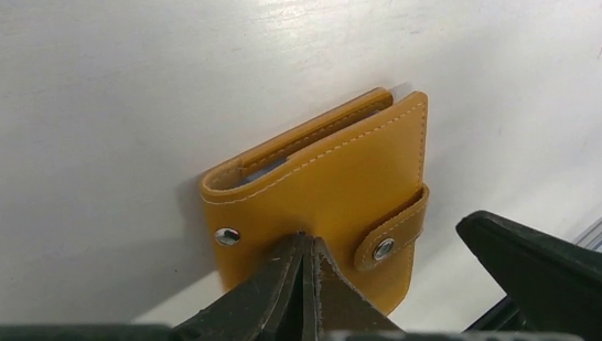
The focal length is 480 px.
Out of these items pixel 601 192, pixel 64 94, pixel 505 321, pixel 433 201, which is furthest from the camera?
pixel 601 192

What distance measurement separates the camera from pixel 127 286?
5.02 inches

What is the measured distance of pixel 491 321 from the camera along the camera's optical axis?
14.81 inches

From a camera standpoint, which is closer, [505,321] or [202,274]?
[202,274]

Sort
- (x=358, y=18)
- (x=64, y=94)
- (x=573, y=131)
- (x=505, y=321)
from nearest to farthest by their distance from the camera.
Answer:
(x=64, y=94) < (x=358, y=18) < (x=573, y=131) < (x=505, y=321)

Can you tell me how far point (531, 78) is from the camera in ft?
0.734

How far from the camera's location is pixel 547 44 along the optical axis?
0.217 m

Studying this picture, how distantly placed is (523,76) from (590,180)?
0.719 feet

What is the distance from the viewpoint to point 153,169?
4.58 inches

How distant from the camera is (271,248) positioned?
0.454ft

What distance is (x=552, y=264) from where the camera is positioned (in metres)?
0.148

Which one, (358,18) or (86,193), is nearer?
(86,193)

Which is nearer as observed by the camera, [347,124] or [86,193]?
[86,193]

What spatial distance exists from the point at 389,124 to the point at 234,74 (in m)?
0.053

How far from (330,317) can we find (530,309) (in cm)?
11.8

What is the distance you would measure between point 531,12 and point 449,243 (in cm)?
12.1

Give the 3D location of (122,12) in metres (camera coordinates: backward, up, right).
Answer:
(-0.096, 0.031, -0.035)

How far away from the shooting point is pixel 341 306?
0.087 metres

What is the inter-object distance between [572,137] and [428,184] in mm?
154

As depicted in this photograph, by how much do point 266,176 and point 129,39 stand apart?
4.7cm

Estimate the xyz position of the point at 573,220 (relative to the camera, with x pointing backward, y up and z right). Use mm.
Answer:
(-407, -44, 241)

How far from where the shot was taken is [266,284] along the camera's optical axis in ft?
0.328

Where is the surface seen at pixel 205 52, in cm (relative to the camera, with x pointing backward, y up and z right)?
(-11.1, 2.7, -2.2)
